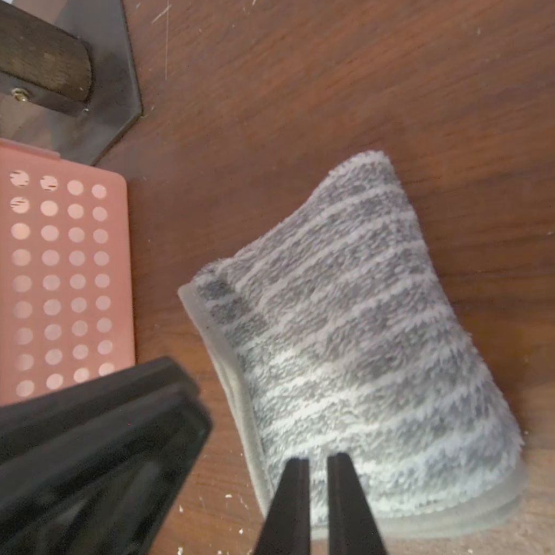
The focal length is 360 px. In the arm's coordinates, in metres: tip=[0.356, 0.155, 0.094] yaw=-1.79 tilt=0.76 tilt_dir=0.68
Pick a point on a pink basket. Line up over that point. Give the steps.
Pink basket: at (54, 280)
Going straight down, the gripper lands at: (370, 422)
Gap right in the image ≈ -0.208 m
Gap up in the image ≈ 0.041 m
Image right, in the arm's axes = (cos(yaw), sin(yaw)) = (cos(-1.79), sin(-1.79)) = (-0.217, -0.976)
Image up, in the arm's axes = (-sin(yaw), cos(yaw)) = (0.976, -0.217)
Move = gap right × image right + gap up × image up = -0.208 × (-0.217, -0.976) + 0.041 × (0.976, -0.217) = (0.085, 0.194) m
New position = tip + move = (0.356, 0.155) + (0.085, 0.194) = (0.441, 0.349) m
Distance to move = √(0.085² + 0.194²) = 0.212 m
Already lined up (within 0.02 m)? 0.212 ≥ 0.02, so no
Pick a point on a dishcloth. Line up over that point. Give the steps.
Dishcloth: at (361, 346)
Going straight down, the gripper lands at: (370, 422)
Gap right in the image ≈ -0.004 m
Gap up in the image ≈ 0.025 m
Image right, in the arm's axes = (cos(yaw), sin(yaw)) = (cos(-1.79), sin(-1.79)) = (-0.217, -0.976)
Image up, in the arm's axes = (-sin(yaw), cos(yaw)) = (0.976, -0.217)
Move = gap right × image right + gap up × image up = -0.004 × (-0.217, -0.976) + 0.025 × (0.976, -0.217) = (0.025, -0.002) m
New position = tip + move = (0.356, 0.155) + (0.025, -0.002) = (0.381, 0.153) m
Distance to move = √(0.025² + (-0.002)²) = 0.025 m
Already lined up (within 0.02 m)? 0.025 ≥ 0.02, so no
